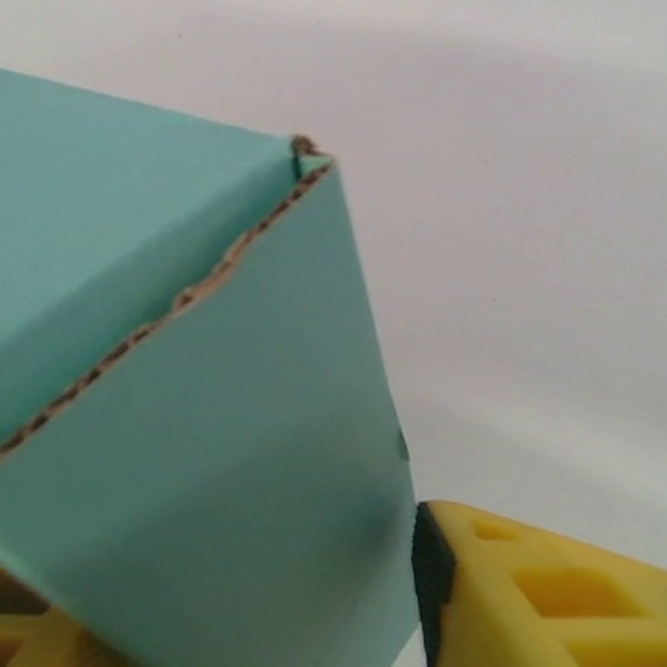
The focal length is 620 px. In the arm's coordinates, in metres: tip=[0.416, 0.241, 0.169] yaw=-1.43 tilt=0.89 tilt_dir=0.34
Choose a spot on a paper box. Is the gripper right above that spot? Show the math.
Paper box: at (111, 288)
Spot straight below the gripper: (294, 537)
Offset right in the image ≈ -0.002 m
Offset up in the image ≈ 0.017 m
Image right, in the arm's axes = (cos(yaw), sin(yaw)) = (cos(-1.43), sin(-1.43)) = (0.140, -0.990)
Image up, in the arm's axes = (-sin(yaw), cos(yaw)) = (0.990, 0.140)
Move = offset right × image right + offset up × image up = -0.002 × (0.140, -0.990) + 0.017 × (0.990, 0.140) = (0.017, 0.004) m
Goal = tip + move = (0.416, 0.241) + (0.017, 0.004) = (0.433, 0.245) m
Length of the move = √(0.017² + 0.004²) = 0.017 m
Lined up (within 0.02 m)? 0.017 < 0.02, so yes
